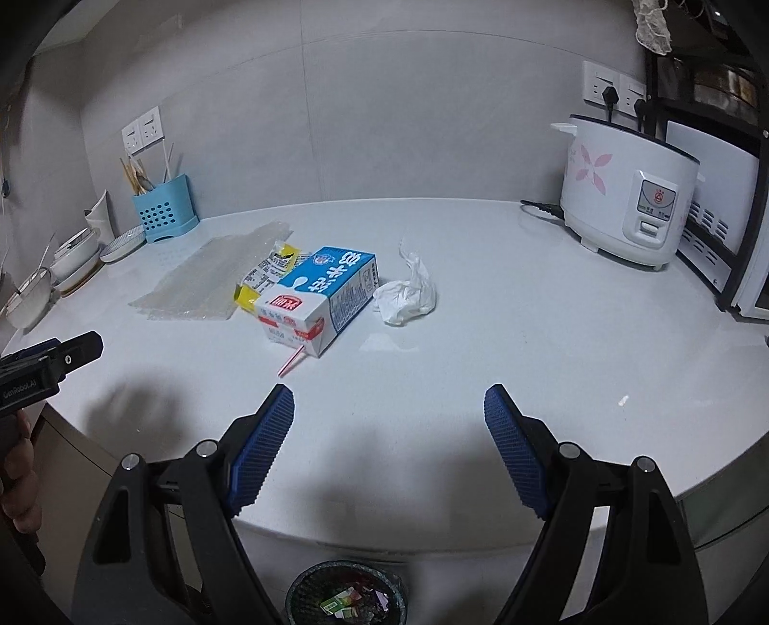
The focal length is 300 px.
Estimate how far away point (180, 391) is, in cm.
21.0
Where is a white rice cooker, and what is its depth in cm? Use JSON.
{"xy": [628, 185], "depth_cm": 26.0}
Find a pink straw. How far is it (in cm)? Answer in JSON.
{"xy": [300, 350], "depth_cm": 23.0}
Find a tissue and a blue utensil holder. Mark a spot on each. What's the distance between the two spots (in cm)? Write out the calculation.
Tissue: pixel (399, 300), depth ≈ 26.4 cm
Blue utensil holder: pixel (167, 213), depth ≈ 49.6 cm
Offset in the image plane ≈ 55.5 cm
Depth offset = 49.6 − 26.4 = 23.2 cm
Distance = √(offset in the image plane² + depth offset²) = √(55.5² + 23.2²) = 60.2 cm
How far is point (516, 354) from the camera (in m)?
0.229
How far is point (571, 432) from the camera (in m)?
0.168
